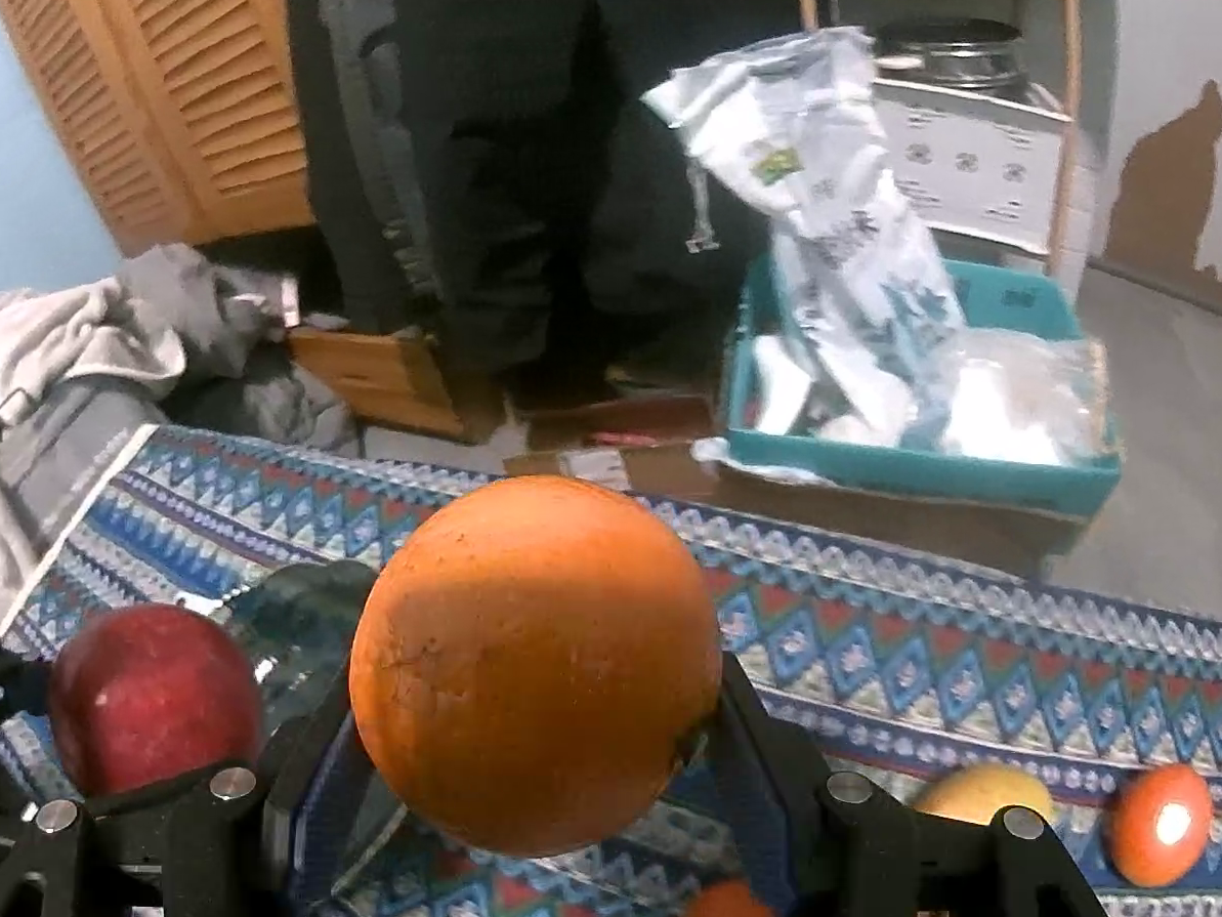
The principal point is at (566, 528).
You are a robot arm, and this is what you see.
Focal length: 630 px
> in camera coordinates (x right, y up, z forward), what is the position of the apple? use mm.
(-99, -49, 135)
